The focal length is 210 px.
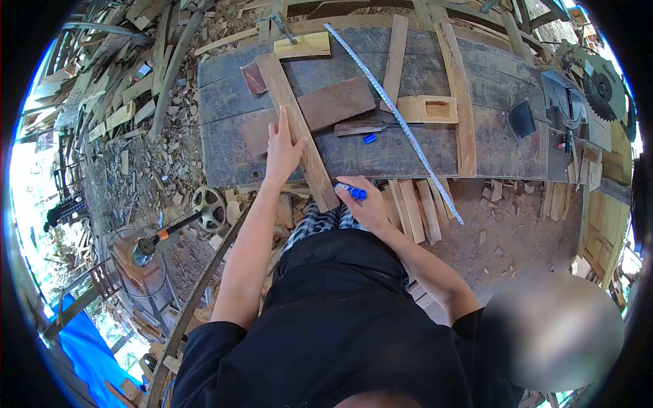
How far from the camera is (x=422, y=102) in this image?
1.309 ft

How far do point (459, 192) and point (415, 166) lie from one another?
0.941 m

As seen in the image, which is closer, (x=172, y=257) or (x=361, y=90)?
(x=361, y=90)

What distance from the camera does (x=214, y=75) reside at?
47.2 cm

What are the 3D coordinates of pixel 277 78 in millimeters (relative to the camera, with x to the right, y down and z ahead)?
(-116, -290, 406)

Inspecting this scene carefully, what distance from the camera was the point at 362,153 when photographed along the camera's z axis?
502 mm

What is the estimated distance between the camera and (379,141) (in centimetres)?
48.4

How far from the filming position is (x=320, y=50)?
1.365 ft

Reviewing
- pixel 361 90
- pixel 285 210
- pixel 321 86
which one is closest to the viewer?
pixel 361 90

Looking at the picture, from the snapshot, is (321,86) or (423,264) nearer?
(423,264)

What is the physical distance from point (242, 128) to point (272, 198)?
9.86 inches

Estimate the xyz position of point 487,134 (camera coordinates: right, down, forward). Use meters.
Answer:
(0.444, -0.197, 0.433)

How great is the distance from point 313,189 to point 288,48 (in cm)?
37.4

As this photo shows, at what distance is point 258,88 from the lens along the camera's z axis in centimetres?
46.3

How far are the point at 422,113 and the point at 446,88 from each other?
0.431ft

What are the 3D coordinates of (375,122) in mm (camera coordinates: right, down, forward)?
(110, -192, 454)

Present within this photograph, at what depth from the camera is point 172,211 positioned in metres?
1.589

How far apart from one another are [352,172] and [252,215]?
281 millimetres

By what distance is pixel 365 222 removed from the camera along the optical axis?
0.412 metres

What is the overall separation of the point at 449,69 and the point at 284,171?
1.576ft

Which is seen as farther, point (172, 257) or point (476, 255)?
point (172, 257)

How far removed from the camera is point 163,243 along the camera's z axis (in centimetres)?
161.2

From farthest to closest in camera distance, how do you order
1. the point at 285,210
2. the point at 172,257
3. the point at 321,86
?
the point at 172,257, the point at 285,210, the point at 321,86
